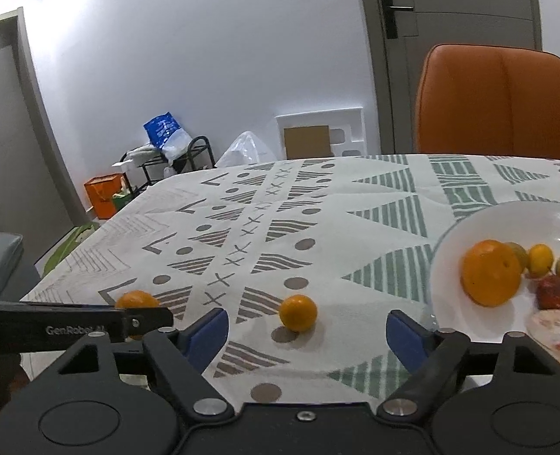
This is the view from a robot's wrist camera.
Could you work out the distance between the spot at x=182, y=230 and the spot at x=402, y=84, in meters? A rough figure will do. roughly 1.39 meters
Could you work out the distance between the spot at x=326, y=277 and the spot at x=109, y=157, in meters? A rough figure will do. roughly 2.43 meters
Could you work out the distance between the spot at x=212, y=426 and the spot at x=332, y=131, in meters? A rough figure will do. roughly 1.65 meters
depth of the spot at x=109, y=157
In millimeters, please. Depth: 2182 millimeters.
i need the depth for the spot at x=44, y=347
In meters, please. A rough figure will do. 0.11 meters from the camera.
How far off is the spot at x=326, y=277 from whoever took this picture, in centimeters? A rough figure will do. Looks like 24 centimeters.
